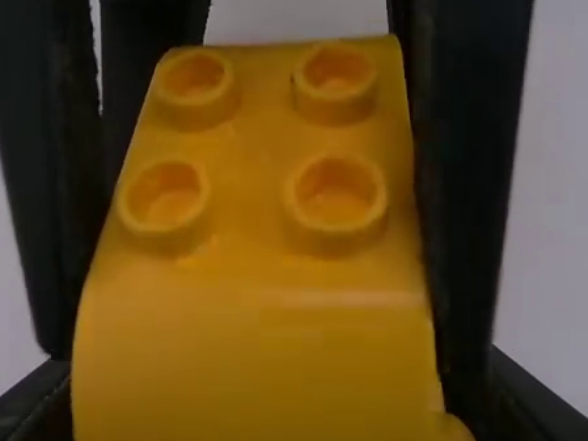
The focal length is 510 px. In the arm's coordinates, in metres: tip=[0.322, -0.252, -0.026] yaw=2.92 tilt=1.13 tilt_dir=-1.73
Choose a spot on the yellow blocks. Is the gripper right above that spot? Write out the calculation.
Yellow blocks: pixel (261, 280)
Going straight down, the gripper lands at: (274, 352)
Error right in the picture ≈ 0.007 m, ignoring height (the point only appears left of the landing spot because of the viewpoint)
Error up in the picture ≈ -0.011 m, ignoring height (the point only appears above the landing spot because of the viewpoint)
Picture right, in the arm's axes = (cos(yaw), sin(yaw)) = (cos(2.92), sin(2.92)) = (-0.976, 0.220)
Picture up, in the arm's axes = (-sin(yaw), cos(yaw)) = (-0.220, -0.976)
Move = error right × picture right + error up × picture up = 0.007 × (-0.976, 0.220) + (-0.011) × (-0.220, -0.976) = (-0.004, 0.012) m
Target = tip + move = (0.322, -0.252) + (-0.004, 0.012) = (0.318, -0.240) m
Length of the move = √((-0.004)² + 0.012²) = 0.013 m
Lined up (within 0.02 m)? 0.013 < 0.02, so yes
